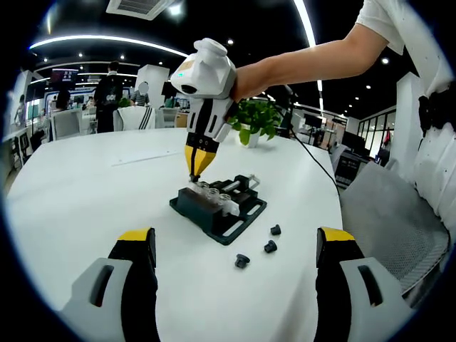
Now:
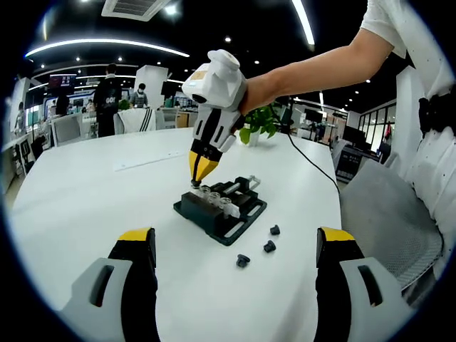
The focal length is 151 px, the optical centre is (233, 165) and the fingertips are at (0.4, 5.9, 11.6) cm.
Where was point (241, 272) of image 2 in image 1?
[241, 272]
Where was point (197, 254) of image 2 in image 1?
[195, 253]
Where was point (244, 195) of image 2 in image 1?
[244, 194]
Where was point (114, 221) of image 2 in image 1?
[109, 215]
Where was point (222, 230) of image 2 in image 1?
[221, 228]
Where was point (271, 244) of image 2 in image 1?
[273, 244]
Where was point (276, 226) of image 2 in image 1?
[277, 226]
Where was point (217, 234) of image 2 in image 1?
[215, 233]
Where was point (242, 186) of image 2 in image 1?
[242, 184]
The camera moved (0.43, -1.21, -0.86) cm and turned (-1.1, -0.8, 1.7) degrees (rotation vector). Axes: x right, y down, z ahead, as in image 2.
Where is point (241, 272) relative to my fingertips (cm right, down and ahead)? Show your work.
Same point in image 1: (241, 272)
Lens distortion: too large to triangulate
Estimated depth ≈ 16.3 cm
Right of the camera ≈ 1.2 cm
Down from the camera ≈ 14.3 cm
Offset = (right, down, depth) − fingertips = (1.2, 14.3, 16.3) − (0.4, 5.9, 11.6) = (0.8, 8.4, 4.7) cm
Would closing now pinch that exact spot? no
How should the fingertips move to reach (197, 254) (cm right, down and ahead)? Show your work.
Same point in image 1: (195, 253)
Lens distortion: too large to triangulate
Estimated depth ≈ 18.2 cm
Right of the camera ≈ -5.0 cm
Down from the camera ≈ 12.7 cm
Offset = (right, down, depth) − fingertips = (-5.0, 12.7, 18.2) − (0.4, 5.9, 11.6) = (-5.4, 6.8, 6.6) cm
Would closing now pinch that exact spot? no
